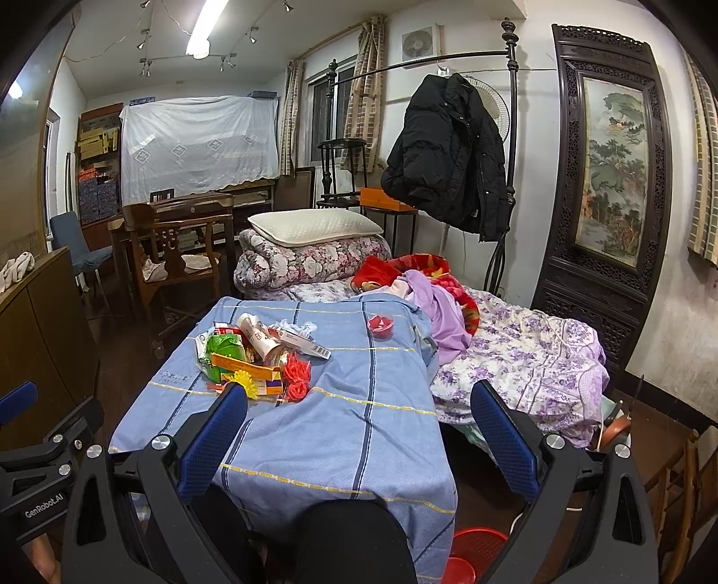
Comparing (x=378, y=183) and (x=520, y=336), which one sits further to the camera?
(x=378, y=183)

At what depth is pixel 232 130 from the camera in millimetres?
2535

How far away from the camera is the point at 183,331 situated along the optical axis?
1387 mm

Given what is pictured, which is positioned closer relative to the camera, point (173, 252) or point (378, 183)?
point (173, 252)

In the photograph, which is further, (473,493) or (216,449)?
(473,493)

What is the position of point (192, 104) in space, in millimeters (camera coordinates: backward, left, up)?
(-2067, 1918, 2297)

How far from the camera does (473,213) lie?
3.659ft

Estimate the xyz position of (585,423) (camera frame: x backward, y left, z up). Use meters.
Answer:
(-0.440, -0.524, -0.273)

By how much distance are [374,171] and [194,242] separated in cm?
218.5

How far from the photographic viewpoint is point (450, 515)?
0.911 feet

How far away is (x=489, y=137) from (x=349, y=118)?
1.376 meters

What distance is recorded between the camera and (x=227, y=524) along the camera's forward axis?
242mm

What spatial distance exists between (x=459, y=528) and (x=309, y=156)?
10.807ft

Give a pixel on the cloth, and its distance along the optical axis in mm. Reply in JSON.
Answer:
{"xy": [359, 431], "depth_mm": 348}

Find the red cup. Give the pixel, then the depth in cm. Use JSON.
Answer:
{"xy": [380, 325], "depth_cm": 55.6}

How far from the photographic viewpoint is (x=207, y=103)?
2185 millimetres

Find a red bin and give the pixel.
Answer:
[476, 548]

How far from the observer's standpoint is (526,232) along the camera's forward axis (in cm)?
130.6

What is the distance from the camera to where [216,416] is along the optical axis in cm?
8.5

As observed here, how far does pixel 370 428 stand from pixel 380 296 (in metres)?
0.455
